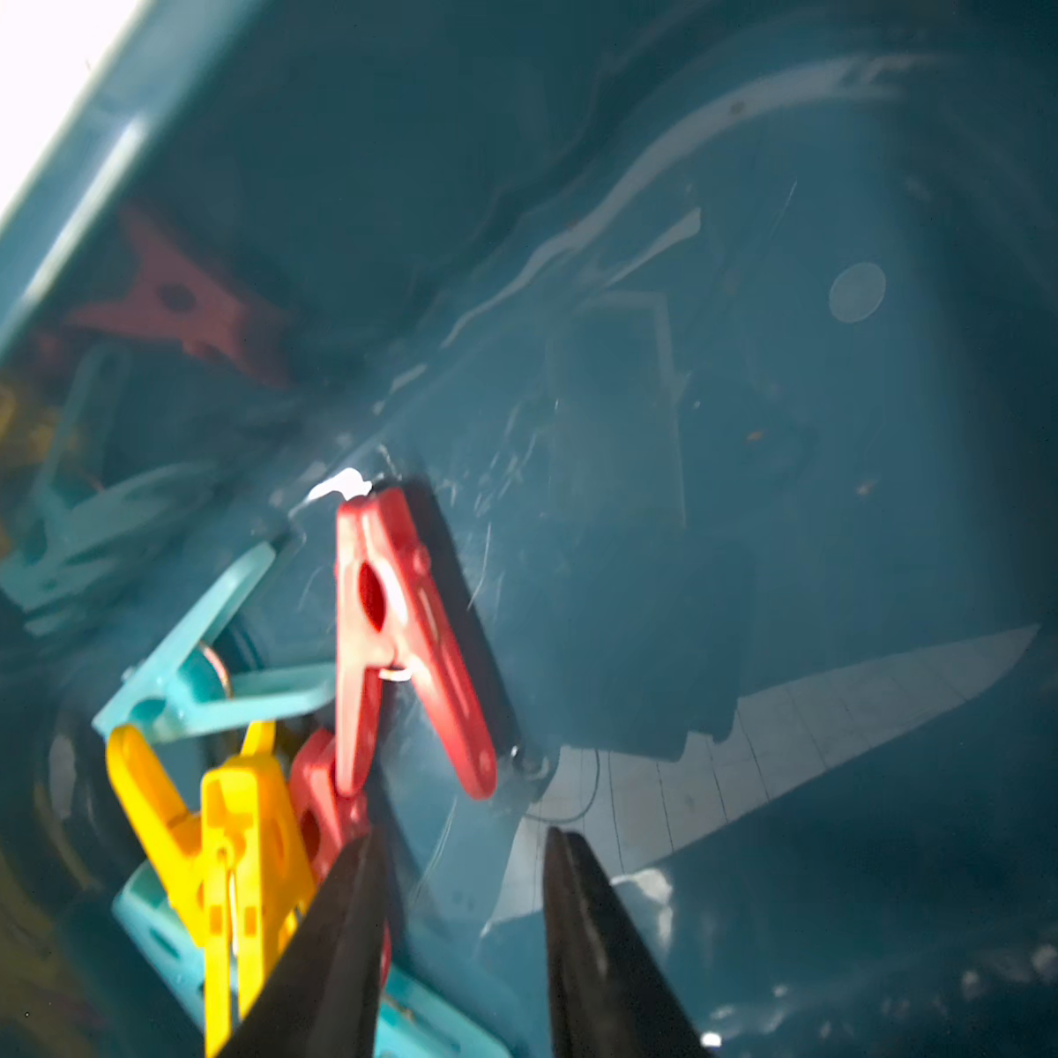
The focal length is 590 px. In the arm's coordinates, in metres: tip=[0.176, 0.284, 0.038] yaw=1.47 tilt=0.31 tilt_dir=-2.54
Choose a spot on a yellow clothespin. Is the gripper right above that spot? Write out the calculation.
Yellow clothespin: at (231, 865)
Where the gripper would land: (489, 796)
Error right in the picture ≈ -0.043 m
Error up in the picture ≈ -0.008 m
Picture right, in the arm's axes = (cos(yaw), sin(yaw)) = (cos(1.47), sin(1.47)) = (0.101, 0.995)
Picture up, in the arm's axes = (-sin(yaw), cos(yaw)) = (-0.995, 0.101)
Move = error right × picture right + error up × picture up = -0.043 × (0.101, 0.995) + (-0.008) × (-0.995, 0.101) = (0.004, -0.044) m
New position = tip + move = (0.176, 0.284) + (0.004, -0.044) = (0.180, 0.240) m
Distance to move = √(0.004² + (-0.044)²) = 0.044 m
Lined up (within 0.02 m)? 0.044 ≥ 0.02, so no
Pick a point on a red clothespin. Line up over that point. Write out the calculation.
Red clothespin: at (395, 629)
Where the gripper would land: (489, 796)
Error right in the picture ≈ -0.017 m
Error up in the picture ≈ 0.030 m
Picture right, in the arm's axes = (cos(yaw), sin(yaw)) = (cos(1.47), sin(1.47)) = (0.101, 0.995)
Picture up, in the arm's axes = (-sin(yaw), cos(yaw)) = (-0.995, 0.101)
Move = error right × picture right + error up × picture up = -0.017 × (0.101, 0.995) + 0.030 × (-0.995, 0.101) = (-0.032, -0.014) m
New position = tip + move = (0.176, 0.284) + (-0.032, -0.014) = (0.144, 0.270) m
Distance to move = √((-0.032)² + (-0.014)²) = 0.035 m
Lined up to begin with (within 0.02 m)? 0.035 ≥ 0.02, so no
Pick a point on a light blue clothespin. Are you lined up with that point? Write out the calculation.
Light blue clothespin: at (172, 703)
Where the gripper would land: (489, 796)
Error right in the picture ≈ -0.064 m
Error up in the picture ≈ 0.011 m
Picture right, in the arm's axes = (cos(yaw), sin(yaw)) = (cos(1.47), sin(1.47)) = (0.101, 0.995)
Picture up, in the arm's axes = (-sin(yaw), cos(yaw)) = (-0.995, 0.101)
Move = error right × picture right + error up × picture up = -0.064 × (0.101, 0.995) + 0.011 × (-0.995, 0.101) = (-0.017, -0.063) m
New position = tip + move = (0.176, 0.284) + (-0.017, -0.063) = (0.159, 0.221) m
Distance to move = √((-0.017)² + (-0.063)²) = 0.065 m
Lined up (within 0.02 m)? 0.065 ≥ 0.02, so no
